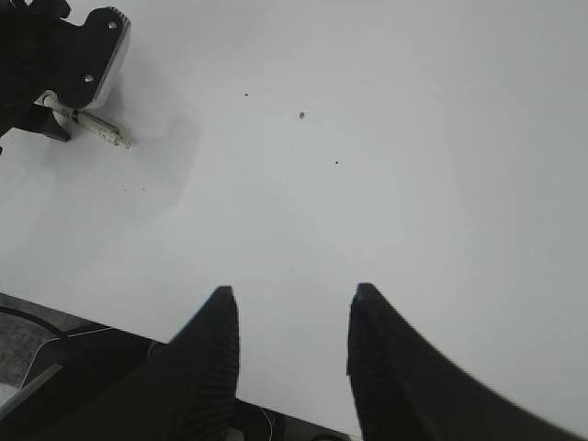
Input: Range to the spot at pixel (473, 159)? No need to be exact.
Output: 42 cm
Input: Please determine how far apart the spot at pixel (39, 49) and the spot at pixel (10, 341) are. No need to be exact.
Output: 106 cm
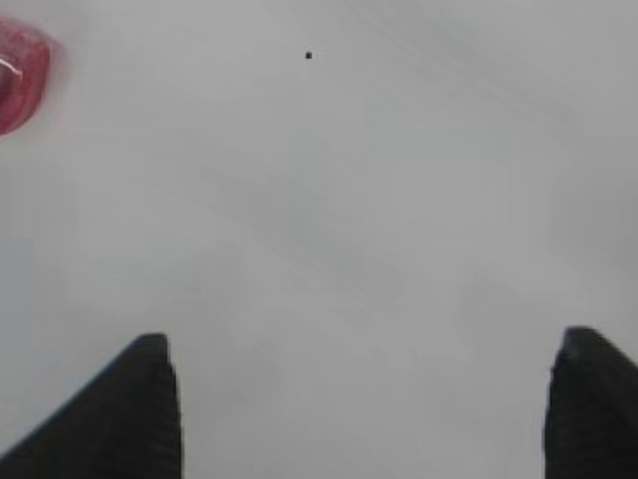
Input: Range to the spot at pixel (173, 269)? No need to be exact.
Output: 31 cm
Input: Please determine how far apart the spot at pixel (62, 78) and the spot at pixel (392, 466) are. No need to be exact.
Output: 19 cm
